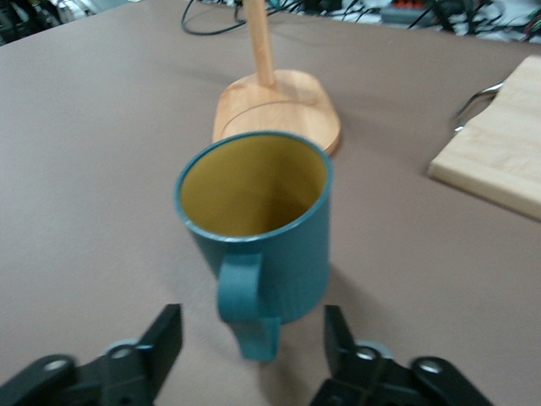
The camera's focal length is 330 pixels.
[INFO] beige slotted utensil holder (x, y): Not in the image.
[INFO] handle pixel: (249,309)
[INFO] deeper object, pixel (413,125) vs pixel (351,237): Pixel (413,125).
